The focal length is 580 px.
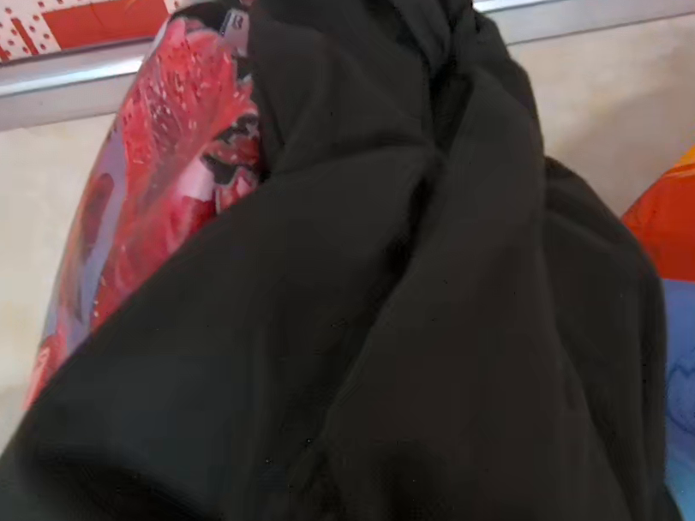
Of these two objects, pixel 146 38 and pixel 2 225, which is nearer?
pixel 2 225

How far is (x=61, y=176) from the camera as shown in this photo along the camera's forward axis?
0.941ft

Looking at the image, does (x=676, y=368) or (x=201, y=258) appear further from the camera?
(x=676, y=368)

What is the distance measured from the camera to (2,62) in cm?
34.2

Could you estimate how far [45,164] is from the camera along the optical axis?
11.43 inches

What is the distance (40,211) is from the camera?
0.925ft

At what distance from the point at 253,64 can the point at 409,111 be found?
0.041 metres

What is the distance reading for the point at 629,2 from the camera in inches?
11.83

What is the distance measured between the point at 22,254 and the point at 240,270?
0.208 metres

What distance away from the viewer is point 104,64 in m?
0.328

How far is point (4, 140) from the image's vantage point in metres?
0.298

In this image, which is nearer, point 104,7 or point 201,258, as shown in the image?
point 201,258

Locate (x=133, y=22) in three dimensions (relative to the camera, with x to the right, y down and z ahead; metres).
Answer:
(-0.118, -0.123, 0.333)

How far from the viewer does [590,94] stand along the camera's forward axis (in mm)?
269

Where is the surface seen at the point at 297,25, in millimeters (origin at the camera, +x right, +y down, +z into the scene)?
(-13, -59, 159)

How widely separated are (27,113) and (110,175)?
0.562ft

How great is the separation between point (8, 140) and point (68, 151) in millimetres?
33

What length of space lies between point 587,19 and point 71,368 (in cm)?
29.3

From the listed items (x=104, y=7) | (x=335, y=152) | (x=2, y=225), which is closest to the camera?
(x=335, y=152)

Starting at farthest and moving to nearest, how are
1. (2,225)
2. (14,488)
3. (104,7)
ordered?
1. (104,7)
2. (2,225)
3. (14,488)

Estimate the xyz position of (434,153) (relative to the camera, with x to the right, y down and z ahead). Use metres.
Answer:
(0.021, -0.023, 0.134)

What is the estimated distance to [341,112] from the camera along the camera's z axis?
0.448 feet

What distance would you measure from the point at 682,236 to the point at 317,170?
126mm
